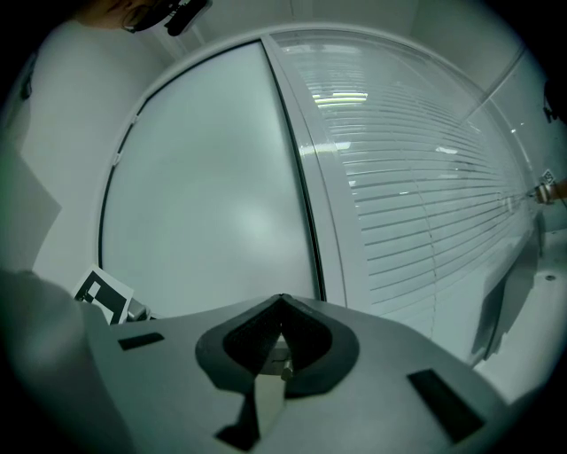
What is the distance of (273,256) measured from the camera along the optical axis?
19.1cm

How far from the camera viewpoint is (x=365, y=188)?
0.560 feet

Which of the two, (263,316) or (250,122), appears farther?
(250,122)

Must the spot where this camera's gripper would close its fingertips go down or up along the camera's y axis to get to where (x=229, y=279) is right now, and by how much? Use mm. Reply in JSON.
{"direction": "down", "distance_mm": 29}

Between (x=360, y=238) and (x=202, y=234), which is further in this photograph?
(x=202, y=234)

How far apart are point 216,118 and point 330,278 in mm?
410

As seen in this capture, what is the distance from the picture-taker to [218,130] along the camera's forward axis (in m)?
0.244

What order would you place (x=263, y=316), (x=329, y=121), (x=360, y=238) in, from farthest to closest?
(x=329, y=121) > (x=360, y=238) > (x=263, y=316)

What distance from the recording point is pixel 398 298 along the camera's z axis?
144mm

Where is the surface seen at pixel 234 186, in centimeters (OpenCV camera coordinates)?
(-8.5, -7.1, 21.6)

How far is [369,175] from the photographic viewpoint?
6.78 inches

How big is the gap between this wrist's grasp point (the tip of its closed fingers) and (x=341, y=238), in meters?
0.096

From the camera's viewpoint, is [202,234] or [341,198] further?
[202,234]

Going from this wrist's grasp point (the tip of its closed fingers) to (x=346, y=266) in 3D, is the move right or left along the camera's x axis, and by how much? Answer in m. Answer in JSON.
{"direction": "right", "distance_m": 0.080}

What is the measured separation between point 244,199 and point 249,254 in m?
0.087

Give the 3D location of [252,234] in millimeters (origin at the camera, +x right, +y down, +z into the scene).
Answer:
(-47, 10, 200)

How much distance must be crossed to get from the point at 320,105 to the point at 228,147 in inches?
7.78

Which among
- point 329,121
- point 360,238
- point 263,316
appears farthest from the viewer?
point 329,121

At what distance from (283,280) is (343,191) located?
0.145m

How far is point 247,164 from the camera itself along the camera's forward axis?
0.716 ft

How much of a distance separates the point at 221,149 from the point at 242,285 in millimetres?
259

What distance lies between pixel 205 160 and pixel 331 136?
244mm

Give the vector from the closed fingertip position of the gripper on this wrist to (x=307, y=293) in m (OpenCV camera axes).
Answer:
(0.041, 0.037, 0.067)

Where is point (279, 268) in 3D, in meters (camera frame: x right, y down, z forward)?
(-0.006, 0.058, 0.187)

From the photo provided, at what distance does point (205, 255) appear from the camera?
8.15 inches

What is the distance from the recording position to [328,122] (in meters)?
0.191

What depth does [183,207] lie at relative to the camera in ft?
0.755
